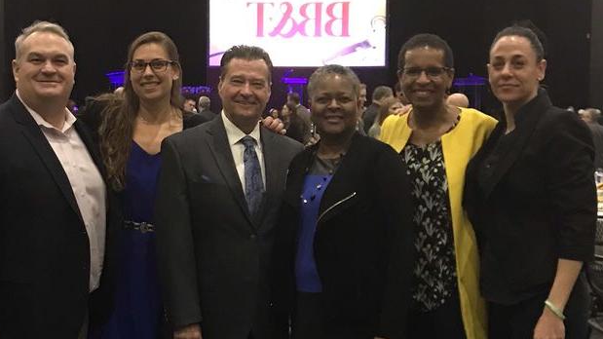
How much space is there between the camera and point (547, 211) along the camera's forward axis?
84.1 inches

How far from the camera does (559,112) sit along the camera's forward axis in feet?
7.06

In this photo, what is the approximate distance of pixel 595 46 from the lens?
44.2 feet

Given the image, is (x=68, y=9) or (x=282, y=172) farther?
(x=68, y=9)

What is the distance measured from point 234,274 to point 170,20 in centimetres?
1338

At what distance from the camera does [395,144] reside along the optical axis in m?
2.38

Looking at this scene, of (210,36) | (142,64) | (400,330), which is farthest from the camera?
(210,36)

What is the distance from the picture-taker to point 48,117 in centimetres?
219

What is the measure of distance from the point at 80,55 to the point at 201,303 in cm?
1324

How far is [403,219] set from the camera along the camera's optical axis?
6.82ft

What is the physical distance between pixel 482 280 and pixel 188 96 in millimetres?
9249

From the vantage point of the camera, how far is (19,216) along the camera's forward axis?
6.61 feet

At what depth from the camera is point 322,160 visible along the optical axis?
2.22 m

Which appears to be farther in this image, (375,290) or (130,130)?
(130,130)

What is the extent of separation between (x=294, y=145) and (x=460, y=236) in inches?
24.8

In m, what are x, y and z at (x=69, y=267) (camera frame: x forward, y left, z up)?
(2.12, 0.72, -0.30)

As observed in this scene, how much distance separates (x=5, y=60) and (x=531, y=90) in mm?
14337

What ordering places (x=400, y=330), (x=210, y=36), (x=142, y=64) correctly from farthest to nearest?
(x=210, y=36) > (x=142, y=64) > (x=400, y=330)

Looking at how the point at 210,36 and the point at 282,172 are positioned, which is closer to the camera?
the point at 282,172

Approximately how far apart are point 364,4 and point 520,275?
1102 centimetres

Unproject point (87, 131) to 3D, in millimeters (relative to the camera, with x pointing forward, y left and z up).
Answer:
(2370, 743, 130)

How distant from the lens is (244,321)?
2.17 meters

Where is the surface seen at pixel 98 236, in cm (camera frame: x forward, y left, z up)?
(231, 68, -23)
